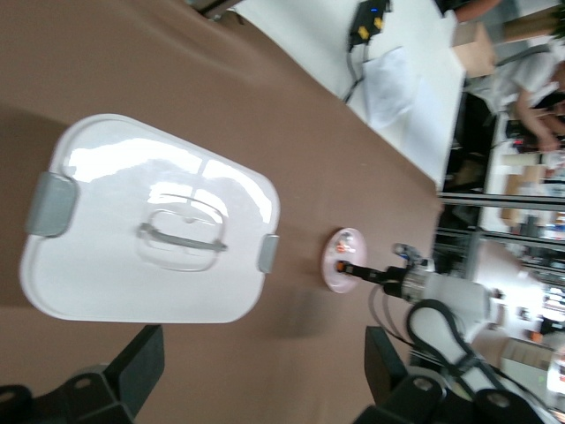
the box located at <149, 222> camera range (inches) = 17
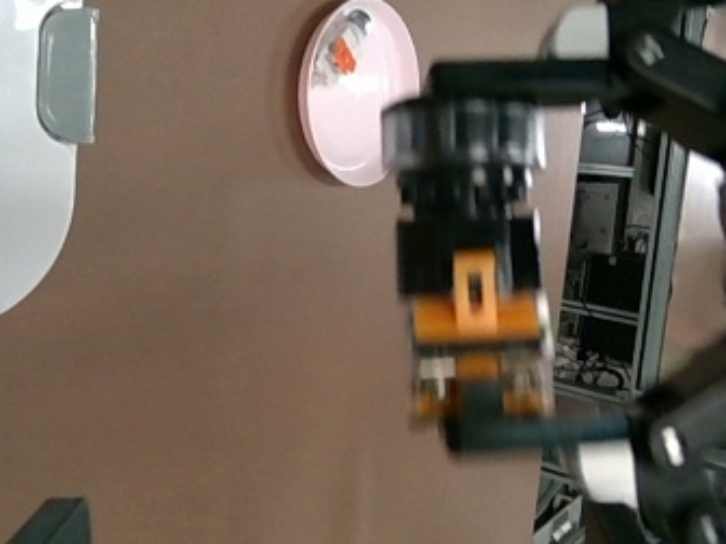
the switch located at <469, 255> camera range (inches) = 7
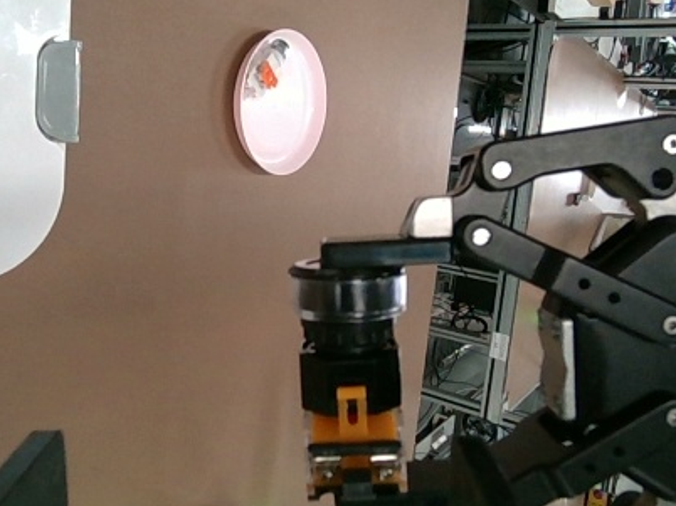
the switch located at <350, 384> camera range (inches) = 7
